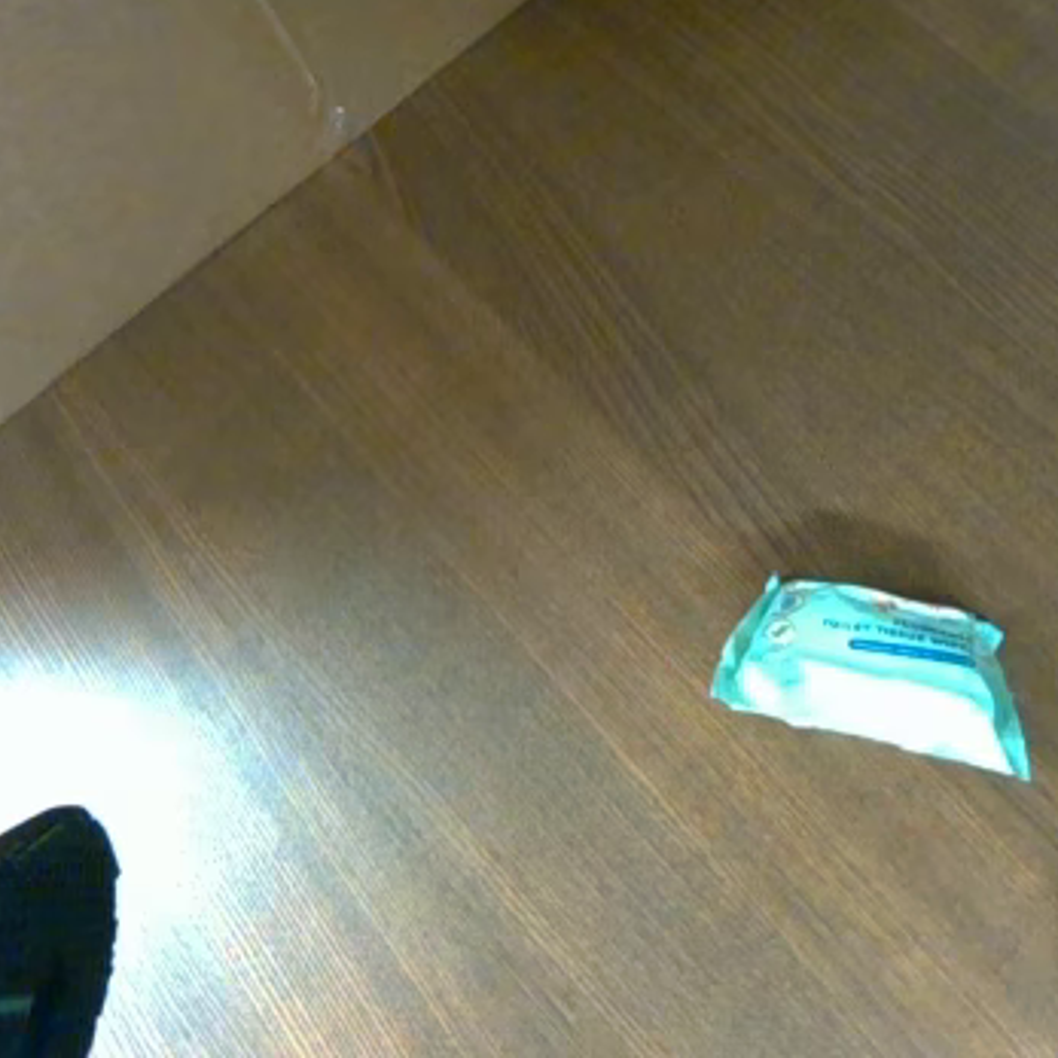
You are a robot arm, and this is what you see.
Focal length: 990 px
the teal wipes packet real-world length (cm) = 11.2
the teal wipes packet range from camera (cm) = 39.0
true width of the teal wipes packet (cm) = 5.9
